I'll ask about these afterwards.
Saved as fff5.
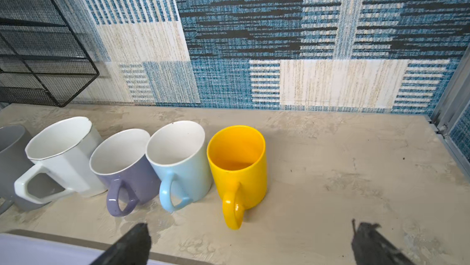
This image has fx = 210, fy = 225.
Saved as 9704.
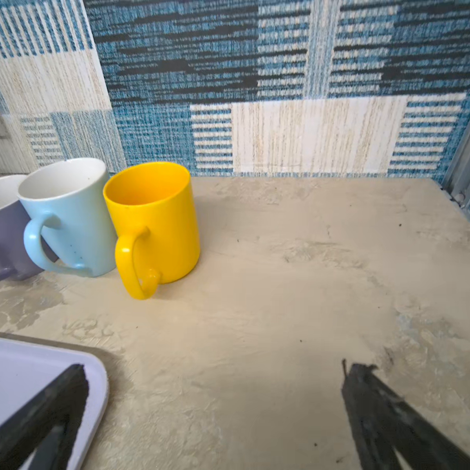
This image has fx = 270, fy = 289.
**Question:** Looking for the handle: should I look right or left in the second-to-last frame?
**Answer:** left

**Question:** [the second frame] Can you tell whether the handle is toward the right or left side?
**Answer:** left

